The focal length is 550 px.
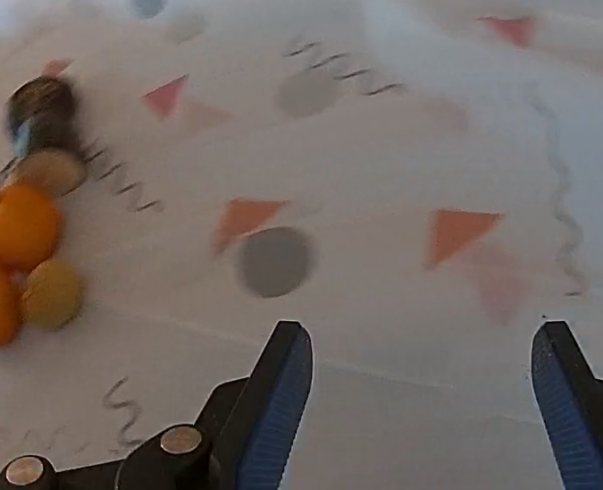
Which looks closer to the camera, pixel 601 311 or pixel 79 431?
pixel 601 311

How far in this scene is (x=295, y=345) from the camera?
0.110 m

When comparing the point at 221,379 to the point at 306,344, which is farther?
the point at 221,379

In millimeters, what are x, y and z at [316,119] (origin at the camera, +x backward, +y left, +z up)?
(-240, -6, 55)

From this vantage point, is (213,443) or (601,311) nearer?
(213,443)

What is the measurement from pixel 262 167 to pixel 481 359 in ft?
0.399

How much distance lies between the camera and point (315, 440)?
0.178 metres

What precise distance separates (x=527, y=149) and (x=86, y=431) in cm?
21.0

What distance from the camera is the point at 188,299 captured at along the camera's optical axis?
21.6 cm

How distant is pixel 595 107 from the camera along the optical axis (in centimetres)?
17.3

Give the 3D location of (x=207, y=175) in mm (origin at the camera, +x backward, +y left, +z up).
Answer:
(-242, 42, 30)

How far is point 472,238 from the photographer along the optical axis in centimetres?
19.4

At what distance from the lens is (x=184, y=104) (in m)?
0.268

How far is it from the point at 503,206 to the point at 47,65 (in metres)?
0.292

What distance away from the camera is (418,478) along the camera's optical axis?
16.3 centimetres

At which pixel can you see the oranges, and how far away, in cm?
(11, 257), 22.8 cm

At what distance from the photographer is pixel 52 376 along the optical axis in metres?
0.217

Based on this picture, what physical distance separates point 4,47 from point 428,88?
1.024 ft
